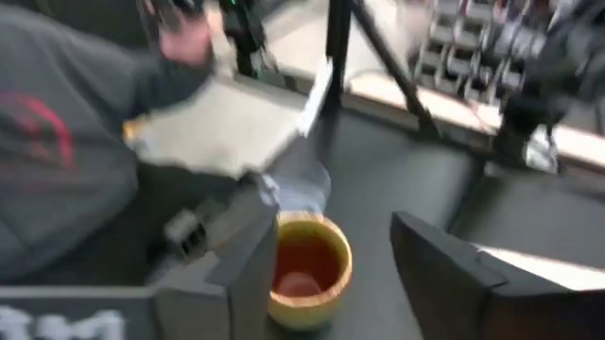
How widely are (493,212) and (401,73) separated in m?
0.307

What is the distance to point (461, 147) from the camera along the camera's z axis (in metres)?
0.618

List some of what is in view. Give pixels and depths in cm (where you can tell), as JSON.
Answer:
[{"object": "brown mug", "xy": [307, 269], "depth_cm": 37.0}, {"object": "grey sleeve", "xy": [57, 142]}]

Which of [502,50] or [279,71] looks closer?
[502,50]

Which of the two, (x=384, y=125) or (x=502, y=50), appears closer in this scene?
(x=502, y=50)

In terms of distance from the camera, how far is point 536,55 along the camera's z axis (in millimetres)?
337

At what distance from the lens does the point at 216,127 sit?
1901 millimetres

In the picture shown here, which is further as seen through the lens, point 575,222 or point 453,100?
point 453,100

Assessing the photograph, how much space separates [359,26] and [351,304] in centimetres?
49.3

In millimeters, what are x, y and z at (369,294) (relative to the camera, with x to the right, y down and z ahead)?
(85, 159, 399)

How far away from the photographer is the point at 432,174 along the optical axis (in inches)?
22.16

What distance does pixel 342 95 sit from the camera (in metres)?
0.734

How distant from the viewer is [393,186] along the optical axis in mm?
540

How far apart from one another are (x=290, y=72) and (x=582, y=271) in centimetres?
68.4

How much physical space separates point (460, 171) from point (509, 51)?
0.848ft

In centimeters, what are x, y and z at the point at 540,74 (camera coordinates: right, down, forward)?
(25.7, -10.8, 33.0)

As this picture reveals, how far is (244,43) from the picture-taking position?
74.4 centimetres

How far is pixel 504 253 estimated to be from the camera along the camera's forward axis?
44.4 centimetres
